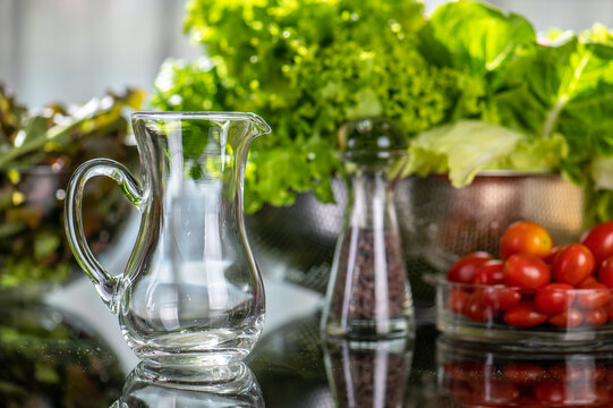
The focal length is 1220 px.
1. Determine the physical width of the glass jug handle near (77, 220). No need to be exact.
Roughly 4 cm
2. longest dimension the metal colander near (419, 224)
No need to be exact.
Roughly 22 cm
3. which is bigger between the glass jug near (181, 244) and the cherry tomato near (526, 240)
The glass jug
4. Find the true width of the glass jug near (181, 244). No need to be exact.
Roughly 9 cm
5. distance from camera to the green lettuce leaf near (460, 150)? No need to be exact.
Roughly 79 cm
6. Determine the length of the glass jug handle near (77, 220). No need to be exact.
Roughly 8 cm
